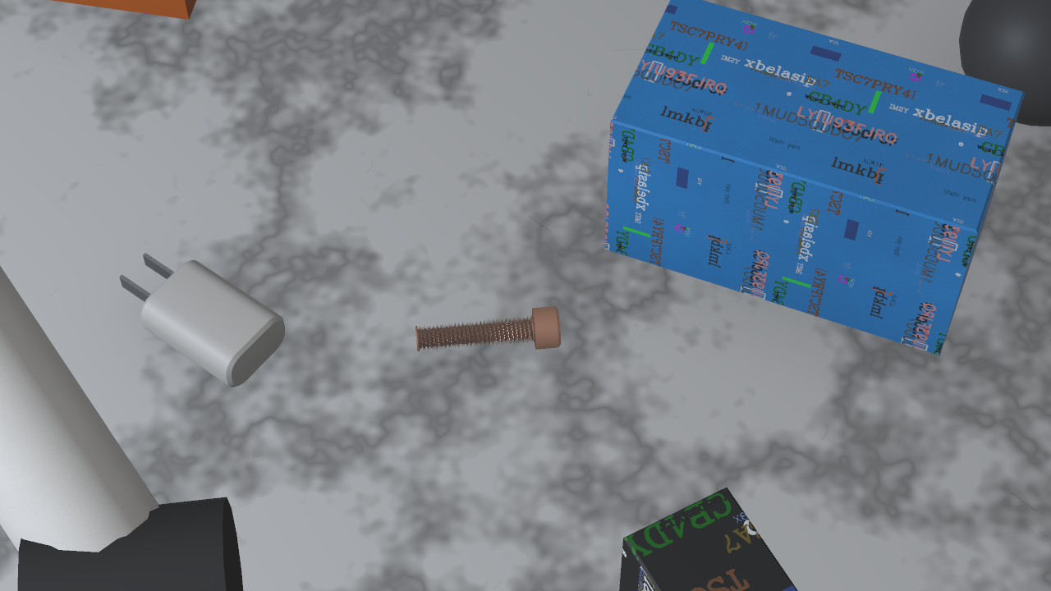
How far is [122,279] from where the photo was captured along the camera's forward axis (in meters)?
0.734

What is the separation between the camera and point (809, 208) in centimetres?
68.8

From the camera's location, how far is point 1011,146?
785mm

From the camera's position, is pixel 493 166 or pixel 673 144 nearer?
pixel 673 144

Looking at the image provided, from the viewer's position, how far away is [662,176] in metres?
0.706

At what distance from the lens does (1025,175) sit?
0.776m

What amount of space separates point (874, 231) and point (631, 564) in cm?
16.8

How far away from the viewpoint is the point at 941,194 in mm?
673

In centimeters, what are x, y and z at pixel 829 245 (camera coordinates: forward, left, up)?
(70.0, -10.9, 1.8)

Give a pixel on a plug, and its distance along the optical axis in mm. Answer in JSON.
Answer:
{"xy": [209, 320], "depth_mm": 715}

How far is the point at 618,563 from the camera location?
67.9 cm

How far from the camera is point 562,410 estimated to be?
2.345 feet

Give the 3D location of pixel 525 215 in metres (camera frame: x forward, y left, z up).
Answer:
(0.766, 0.000, 0.031)

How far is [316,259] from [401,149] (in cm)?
6.3

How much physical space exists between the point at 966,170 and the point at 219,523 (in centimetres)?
29.4

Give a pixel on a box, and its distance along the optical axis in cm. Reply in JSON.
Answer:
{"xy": [805, 170], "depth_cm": 67.9}

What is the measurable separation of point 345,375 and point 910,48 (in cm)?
27.9

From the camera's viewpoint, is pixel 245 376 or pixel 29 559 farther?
pixel 245 376

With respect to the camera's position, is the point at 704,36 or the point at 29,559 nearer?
the point at 29,559
